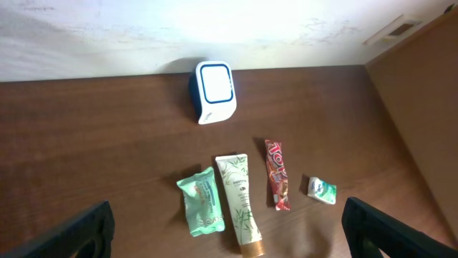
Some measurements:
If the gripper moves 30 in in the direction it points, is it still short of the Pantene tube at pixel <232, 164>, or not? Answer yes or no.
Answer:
no
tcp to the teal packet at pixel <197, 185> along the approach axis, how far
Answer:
roughly 29.1 cm
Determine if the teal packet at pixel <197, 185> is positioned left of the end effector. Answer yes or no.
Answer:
yes
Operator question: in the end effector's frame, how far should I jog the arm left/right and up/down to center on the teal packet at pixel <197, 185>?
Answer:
left by 6.3 cm / down by 22.9 cm
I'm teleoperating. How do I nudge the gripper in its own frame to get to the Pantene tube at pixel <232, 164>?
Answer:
right by 0.7 cm / down by 23.0 cm / forward by 36.7 cm
